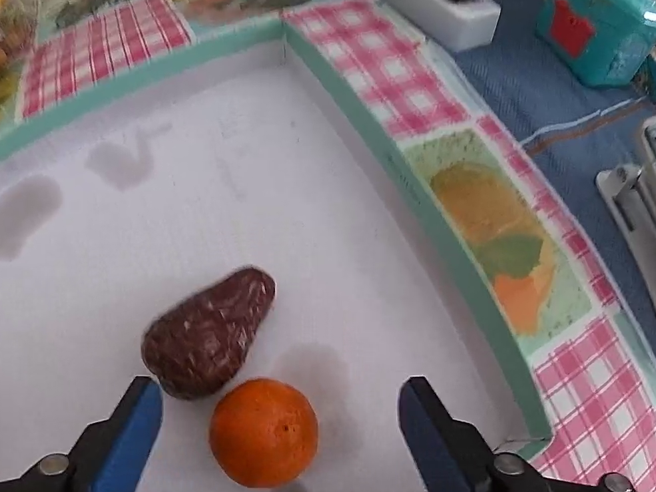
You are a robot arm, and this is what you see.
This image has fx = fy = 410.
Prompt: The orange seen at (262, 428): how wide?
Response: 3.4 centimetres

